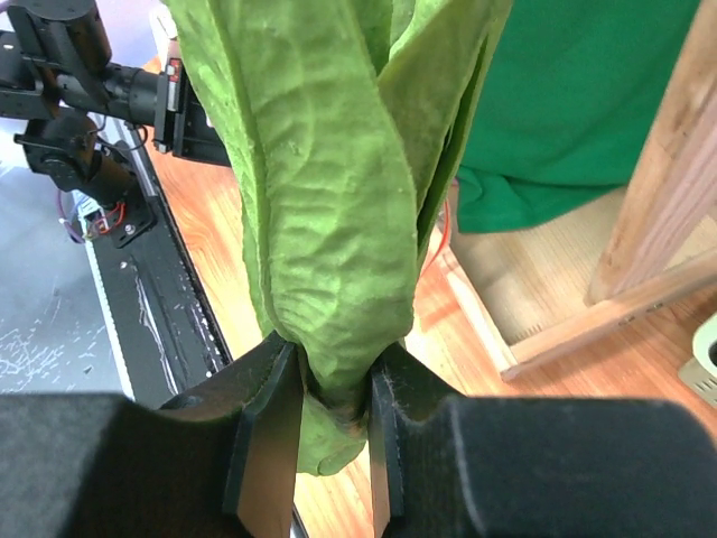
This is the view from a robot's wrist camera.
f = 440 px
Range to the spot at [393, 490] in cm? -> It's about 6.0cm away.
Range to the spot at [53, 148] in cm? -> It's about 51.2cm away.
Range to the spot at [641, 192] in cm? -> It's about 20.3cm away.
